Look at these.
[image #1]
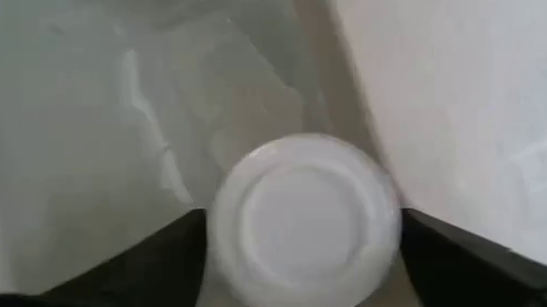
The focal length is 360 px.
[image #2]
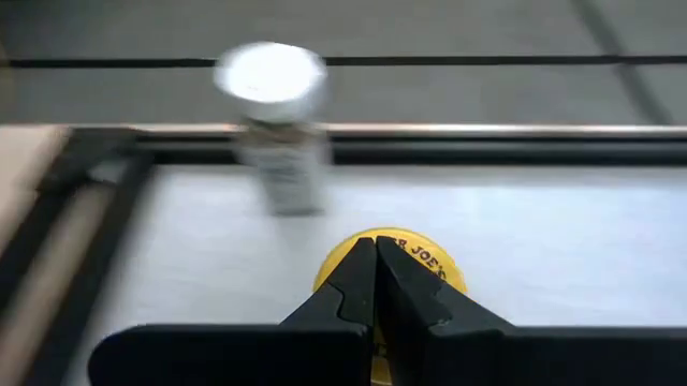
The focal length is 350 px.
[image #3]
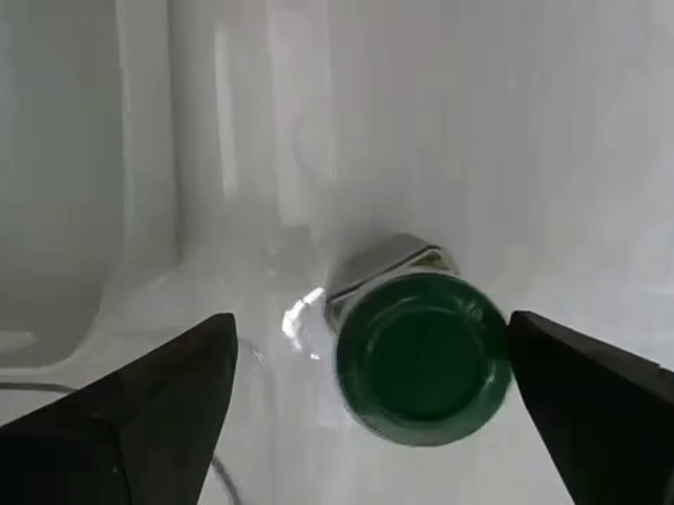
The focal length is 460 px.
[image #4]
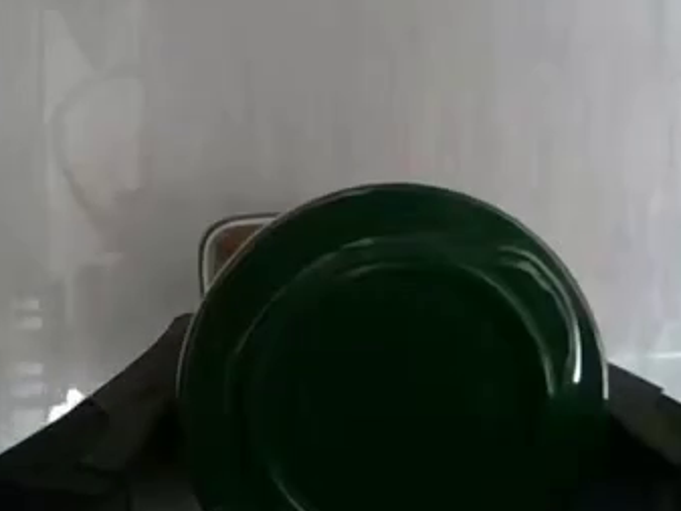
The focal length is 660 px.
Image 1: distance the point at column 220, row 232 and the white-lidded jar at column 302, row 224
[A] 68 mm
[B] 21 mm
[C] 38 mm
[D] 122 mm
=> [B]
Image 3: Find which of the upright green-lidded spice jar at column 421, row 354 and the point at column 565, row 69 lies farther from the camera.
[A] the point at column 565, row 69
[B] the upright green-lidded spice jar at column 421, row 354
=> [A]
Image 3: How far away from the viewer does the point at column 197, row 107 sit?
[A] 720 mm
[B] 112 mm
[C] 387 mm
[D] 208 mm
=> [D]
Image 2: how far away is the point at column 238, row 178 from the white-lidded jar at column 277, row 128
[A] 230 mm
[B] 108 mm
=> [B]
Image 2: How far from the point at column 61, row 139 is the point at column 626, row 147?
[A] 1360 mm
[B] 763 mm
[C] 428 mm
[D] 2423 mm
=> [C]
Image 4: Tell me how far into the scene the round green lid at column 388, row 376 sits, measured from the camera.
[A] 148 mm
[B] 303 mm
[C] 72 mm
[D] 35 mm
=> [C]
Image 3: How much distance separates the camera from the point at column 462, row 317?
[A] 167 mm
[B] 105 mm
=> [B]
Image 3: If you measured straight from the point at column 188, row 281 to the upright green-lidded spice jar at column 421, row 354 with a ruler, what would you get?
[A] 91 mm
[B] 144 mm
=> [B]
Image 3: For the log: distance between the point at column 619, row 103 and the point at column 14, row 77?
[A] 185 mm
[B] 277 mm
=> [B]
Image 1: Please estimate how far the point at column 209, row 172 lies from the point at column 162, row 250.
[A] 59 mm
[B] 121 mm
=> [B]
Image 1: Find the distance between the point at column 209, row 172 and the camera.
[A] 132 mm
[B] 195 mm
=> [B]
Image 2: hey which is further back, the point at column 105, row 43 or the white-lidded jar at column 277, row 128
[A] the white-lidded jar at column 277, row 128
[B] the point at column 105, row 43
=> [B]
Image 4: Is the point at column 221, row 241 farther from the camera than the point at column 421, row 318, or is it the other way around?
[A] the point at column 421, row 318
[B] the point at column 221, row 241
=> [B]
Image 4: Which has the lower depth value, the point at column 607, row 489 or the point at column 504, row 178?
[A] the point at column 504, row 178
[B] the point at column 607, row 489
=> [B]
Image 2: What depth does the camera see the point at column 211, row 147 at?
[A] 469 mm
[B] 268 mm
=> [B]
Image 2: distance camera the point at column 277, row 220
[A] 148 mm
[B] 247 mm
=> [B]
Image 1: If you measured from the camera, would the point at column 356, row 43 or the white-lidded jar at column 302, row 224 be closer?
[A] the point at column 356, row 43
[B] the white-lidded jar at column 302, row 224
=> [B]
